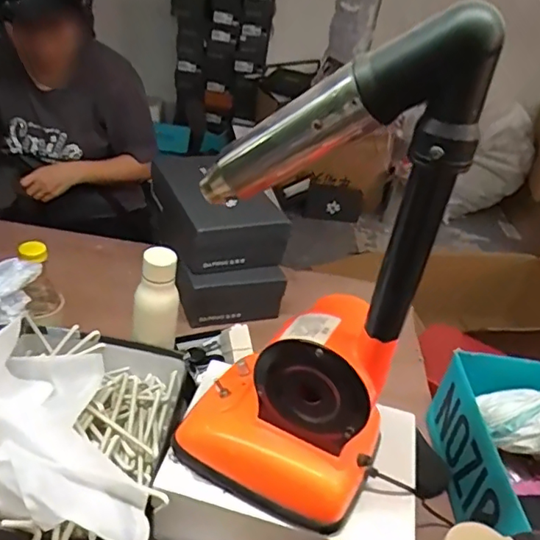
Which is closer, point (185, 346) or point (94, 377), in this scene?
point (94, 377)

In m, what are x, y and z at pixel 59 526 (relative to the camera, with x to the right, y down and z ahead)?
(-0.217, 0.264, 0.558)

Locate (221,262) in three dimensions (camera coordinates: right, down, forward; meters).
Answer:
(-0.089, -0.013, 1.011)

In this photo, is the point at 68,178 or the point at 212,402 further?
the point at 68,178

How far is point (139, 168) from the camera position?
1.34 meters

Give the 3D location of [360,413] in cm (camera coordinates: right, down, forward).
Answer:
(9.1, 14.6, 56.7)

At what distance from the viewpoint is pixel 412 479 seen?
26.64 inches

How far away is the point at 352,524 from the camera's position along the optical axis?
25.47 inches

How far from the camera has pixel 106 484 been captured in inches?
23.45

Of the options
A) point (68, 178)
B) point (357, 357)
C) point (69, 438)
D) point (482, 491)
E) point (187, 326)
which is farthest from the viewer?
point (68, 178)

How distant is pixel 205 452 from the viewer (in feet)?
2.06

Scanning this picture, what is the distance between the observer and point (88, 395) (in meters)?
0.69

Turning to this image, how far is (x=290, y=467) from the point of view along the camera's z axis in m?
0.60

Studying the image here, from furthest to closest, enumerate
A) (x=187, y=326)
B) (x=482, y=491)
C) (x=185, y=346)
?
(x=187, y=326), (x=185, y=346), (x=482, y=491)

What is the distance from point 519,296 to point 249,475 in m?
2.06

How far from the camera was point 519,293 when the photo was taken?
2358 millimetres

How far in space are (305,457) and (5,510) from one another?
318mm

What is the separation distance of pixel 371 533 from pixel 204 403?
0.25m

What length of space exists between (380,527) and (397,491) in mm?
45

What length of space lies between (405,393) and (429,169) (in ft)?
2.19

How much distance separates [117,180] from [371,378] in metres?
0.97

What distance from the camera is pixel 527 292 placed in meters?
2.35

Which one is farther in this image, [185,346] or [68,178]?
[68,178]
